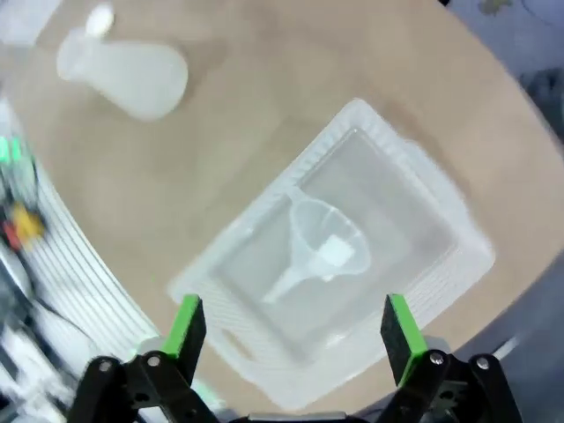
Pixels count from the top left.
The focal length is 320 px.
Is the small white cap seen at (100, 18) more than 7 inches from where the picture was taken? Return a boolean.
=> True
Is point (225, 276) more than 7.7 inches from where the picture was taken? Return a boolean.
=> True
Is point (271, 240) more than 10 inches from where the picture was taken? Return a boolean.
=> True
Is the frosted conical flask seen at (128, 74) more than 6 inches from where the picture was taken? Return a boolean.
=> True
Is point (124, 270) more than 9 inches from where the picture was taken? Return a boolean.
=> True
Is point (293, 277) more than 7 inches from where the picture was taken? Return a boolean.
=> True
